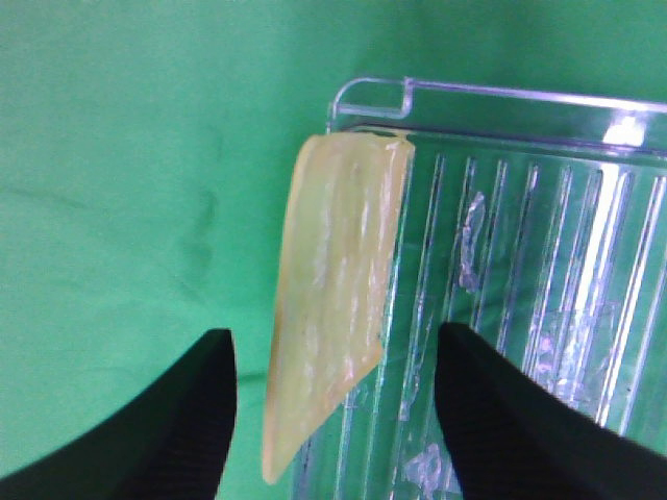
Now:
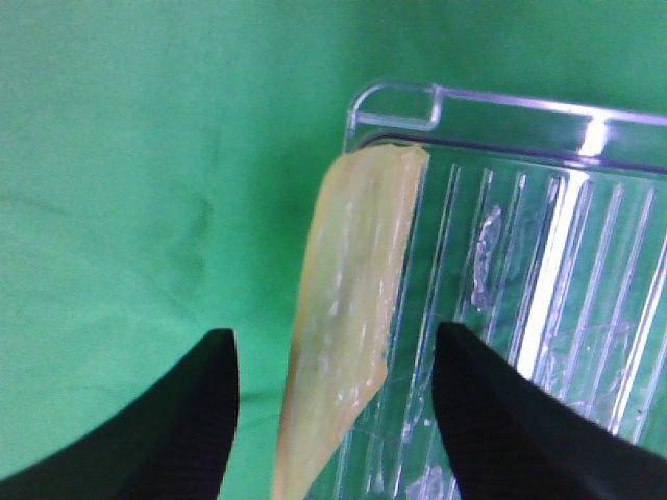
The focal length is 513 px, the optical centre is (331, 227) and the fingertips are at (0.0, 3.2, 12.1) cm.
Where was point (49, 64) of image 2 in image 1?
[71, 71]
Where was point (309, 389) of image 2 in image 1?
[296, 351]
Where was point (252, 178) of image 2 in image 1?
[255, 173]
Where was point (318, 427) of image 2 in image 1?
[309, 392]
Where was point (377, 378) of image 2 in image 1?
[373, 357]
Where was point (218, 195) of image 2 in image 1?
[223, 188]
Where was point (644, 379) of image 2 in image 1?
[632, 358]
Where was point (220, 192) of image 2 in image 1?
[225, 185]
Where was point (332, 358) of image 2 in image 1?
[321, 328]
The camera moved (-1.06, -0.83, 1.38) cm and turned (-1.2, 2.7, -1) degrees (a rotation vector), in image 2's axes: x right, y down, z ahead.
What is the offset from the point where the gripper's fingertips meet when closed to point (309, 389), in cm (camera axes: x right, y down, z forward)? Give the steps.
In image 1: (296, 351)
Lens distortion: small
Without the rotation = (296, 351) rotated by (1.2, -2.7, 1) degrees = (270, 339)
Shift in y = 339 - 389 = -50 px
Pixels from centre = 339 - 227 = 112 px
Depth = (focal length * move down - pixels from centre * move ahead) / shift = (513 * (-0.83) - 112 * 1.38) / (-50) = (-425.79 - 154.56) / (-50) = -580.35 / (-50) = 11.6 cm
Right of the camera = (x - centre x) * depth / focal length = (309 - 331) * 11.6 / 513 = -0.5 cm
Down from the camera = (y - centre y) * depth / focal length = (389 - 227) * 11.6 / 513 = 3.7 cm
Offset = (right, down, depth) - fingertips = (-0.5, 3.7, 11.6) - (0.0, 3.2, 12.1) = (-0.5, 0.5, -0.5) cm
Would the fingertips close on that exact spot? yes
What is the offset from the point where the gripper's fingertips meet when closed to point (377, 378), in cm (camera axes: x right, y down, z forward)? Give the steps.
In image 1: (373, 357)
Lens distortion: small
Without the rotation = (373, 357) rotated by (1.2, -2.7, 1) degrees = (346, 346)
Shift in y = 346 - 378 = -32 px
Pixels from centre = 346 - 227 = 119 px
Depth = (focal length * move down - pixels from centre * move ahead) / shift = (513 * (-0.83) - 119 * 1.38) / (-32) = (-425.79 - 164.22) / (-32) = -590.01 / (-32) = 18.4 cm
Right of the camera = (x - centre x) * depth / focal length = (377 - 331) * 18.4 / 513 = 1.6 cm
Down from the camera = (y - centre y) * depth / focal length = (378 - 227) * 18.4 / 513 = 5.4 cm
Offset = (right, down, depth) - fingertips = (1.6, 5.4, 18.4) - (0.0, 3.2, 12.1) = (1.6, 2.2, 6.3) cm
Would the fingertips close on that exact spot? no
